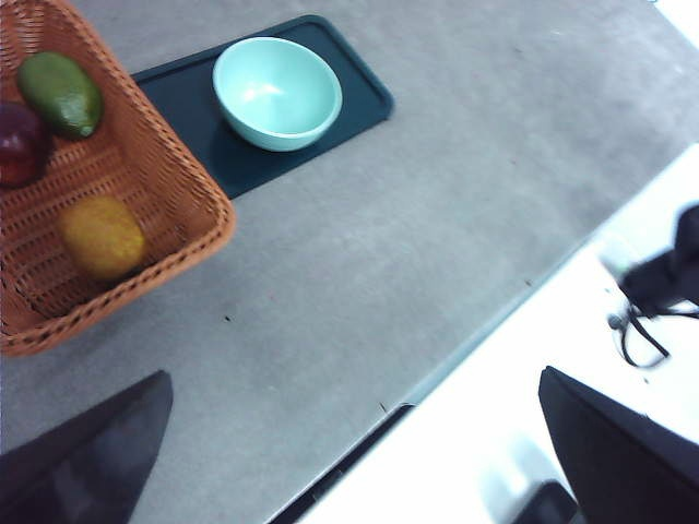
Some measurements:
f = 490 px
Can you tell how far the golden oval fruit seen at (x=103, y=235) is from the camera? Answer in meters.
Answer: 0.372 meters or so.
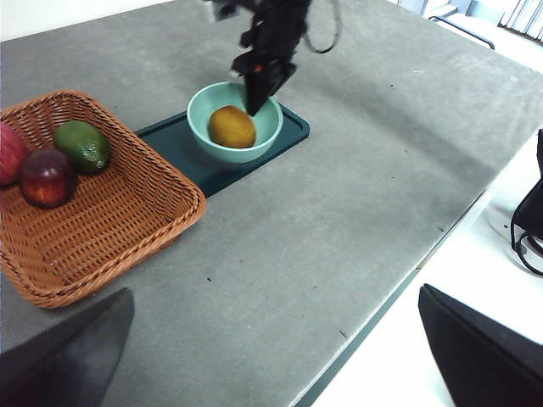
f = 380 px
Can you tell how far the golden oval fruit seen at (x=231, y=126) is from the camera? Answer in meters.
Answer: 0.532 meters or so.
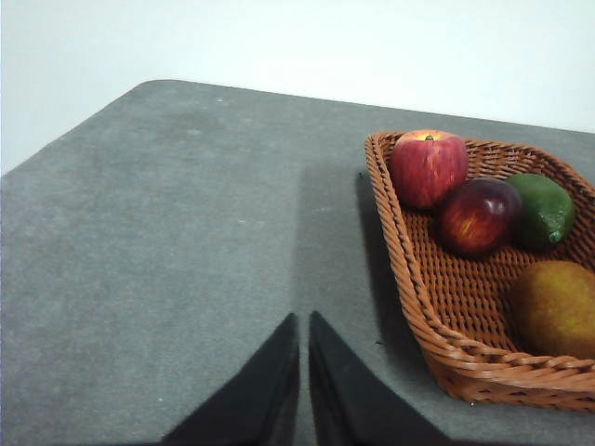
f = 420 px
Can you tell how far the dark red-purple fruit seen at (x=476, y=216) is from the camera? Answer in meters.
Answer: 0.318 meters or so.
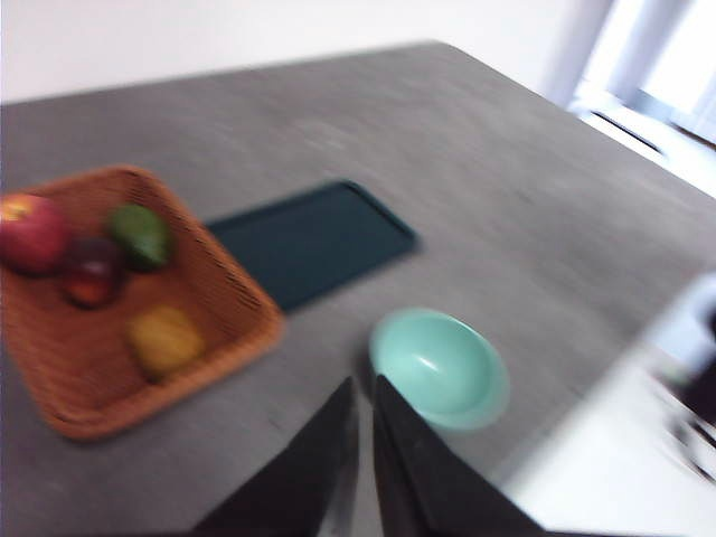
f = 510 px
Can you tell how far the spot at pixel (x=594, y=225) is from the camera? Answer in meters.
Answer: 0.799 meters or so.
